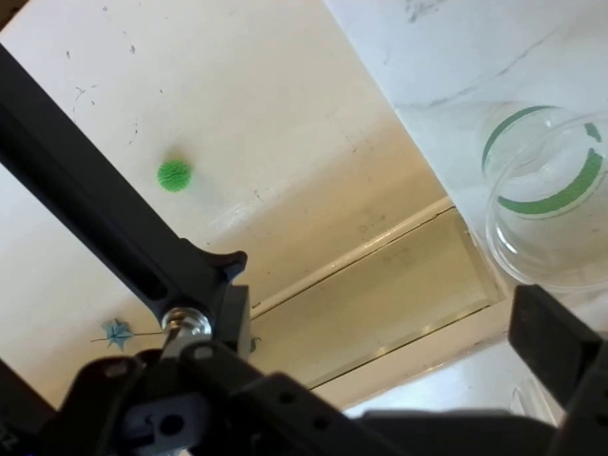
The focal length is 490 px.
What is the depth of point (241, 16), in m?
0.507
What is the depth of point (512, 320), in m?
0.160
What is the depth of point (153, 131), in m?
0.579
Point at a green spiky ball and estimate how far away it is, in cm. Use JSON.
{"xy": [174, 176], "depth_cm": 60.6}
